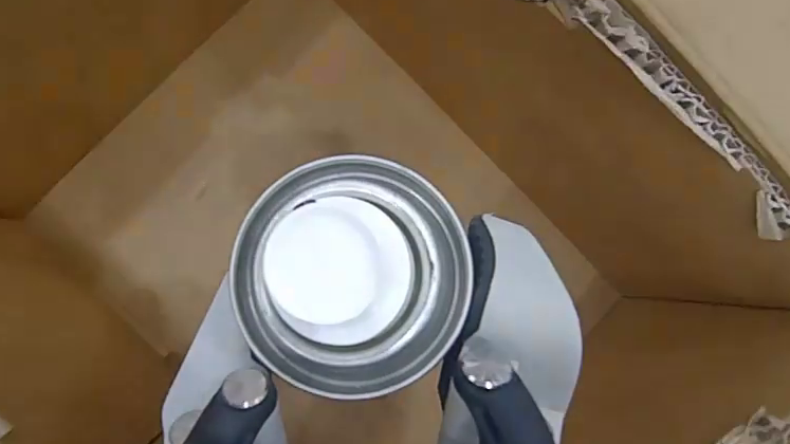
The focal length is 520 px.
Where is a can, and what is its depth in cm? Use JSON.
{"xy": [351, 260], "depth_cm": 8.2}
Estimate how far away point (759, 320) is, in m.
0.213
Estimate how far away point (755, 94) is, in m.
0.161
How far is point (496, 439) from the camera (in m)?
0.079
